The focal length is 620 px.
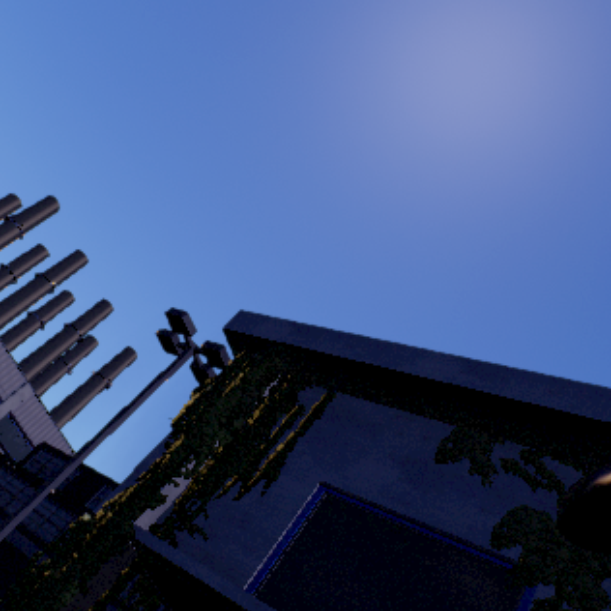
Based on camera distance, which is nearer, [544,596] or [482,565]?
[544,596]

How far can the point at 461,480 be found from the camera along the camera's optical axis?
36.5 feet

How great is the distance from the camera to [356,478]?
38.4 feet

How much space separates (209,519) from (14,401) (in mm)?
39351

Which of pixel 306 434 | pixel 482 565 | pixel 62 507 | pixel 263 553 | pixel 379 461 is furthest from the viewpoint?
pixel 62 507

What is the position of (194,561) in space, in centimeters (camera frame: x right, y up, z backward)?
(-192, -433, -1045)

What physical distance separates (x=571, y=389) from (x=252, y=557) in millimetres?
6092

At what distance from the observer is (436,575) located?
9980 millimetres

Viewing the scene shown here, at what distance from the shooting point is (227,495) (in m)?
12.1

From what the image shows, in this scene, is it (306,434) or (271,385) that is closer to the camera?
(306,434)

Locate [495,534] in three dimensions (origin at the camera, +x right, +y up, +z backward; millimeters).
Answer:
(2936, -3597, -10140)

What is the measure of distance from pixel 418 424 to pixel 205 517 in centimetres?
446

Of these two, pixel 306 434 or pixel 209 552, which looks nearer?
pixel 209 552

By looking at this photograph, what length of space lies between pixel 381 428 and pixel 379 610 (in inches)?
142

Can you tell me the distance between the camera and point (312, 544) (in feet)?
35.8

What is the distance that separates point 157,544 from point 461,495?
5.35 meters

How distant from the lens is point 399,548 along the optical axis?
1050 cm

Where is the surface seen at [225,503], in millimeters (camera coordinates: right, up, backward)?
(-1598, -3819, -11933)

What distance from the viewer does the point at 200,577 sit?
33.4 ft

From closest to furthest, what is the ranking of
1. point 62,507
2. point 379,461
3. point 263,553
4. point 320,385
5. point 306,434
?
point 263,553 → point 379,461 → point 306,434 → point 320,385 → point 62,507

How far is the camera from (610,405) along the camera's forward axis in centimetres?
1026

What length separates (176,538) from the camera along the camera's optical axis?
454 inches

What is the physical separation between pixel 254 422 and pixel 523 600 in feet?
20.1
